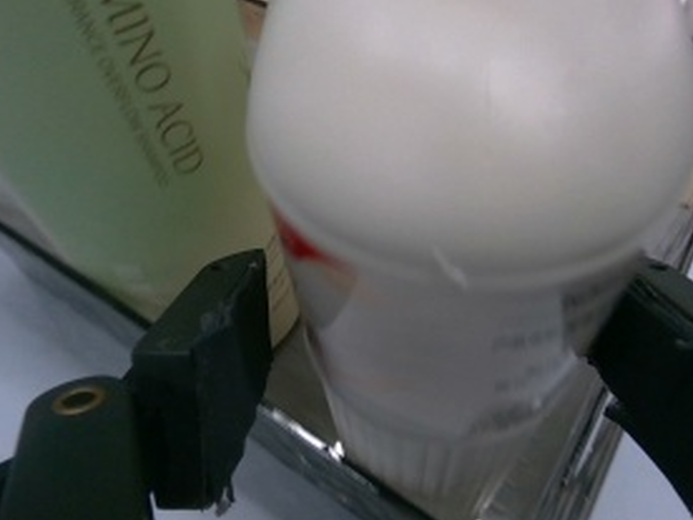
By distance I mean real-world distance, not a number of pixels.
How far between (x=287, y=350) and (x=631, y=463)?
142mm

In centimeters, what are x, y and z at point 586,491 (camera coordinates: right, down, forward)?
(5.9, 5.7, 13.1)

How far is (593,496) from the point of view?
0.13m

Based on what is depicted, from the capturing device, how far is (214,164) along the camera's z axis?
5.81 inches

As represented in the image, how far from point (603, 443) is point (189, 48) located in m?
0.14

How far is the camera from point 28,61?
110 mm

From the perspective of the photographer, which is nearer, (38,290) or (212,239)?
(212,239)

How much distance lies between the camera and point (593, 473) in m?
0.13

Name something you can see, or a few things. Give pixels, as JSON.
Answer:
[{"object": "cream pump bottle", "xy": [473, 194]}]

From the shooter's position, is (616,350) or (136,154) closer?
(616,350)

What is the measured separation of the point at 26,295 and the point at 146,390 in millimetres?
234

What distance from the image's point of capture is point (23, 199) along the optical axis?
0.15 metres

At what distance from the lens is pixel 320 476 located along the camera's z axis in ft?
0.59

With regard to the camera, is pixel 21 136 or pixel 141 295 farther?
pixel 141 295

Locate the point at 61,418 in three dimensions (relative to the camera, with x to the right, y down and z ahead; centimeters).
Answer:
(-3.2, 1.8, 6.3)

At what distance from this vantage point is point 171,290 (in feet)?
0.57

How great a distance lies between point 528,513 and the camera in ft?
0.63

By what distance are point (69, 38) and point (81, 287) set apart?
0.09 m
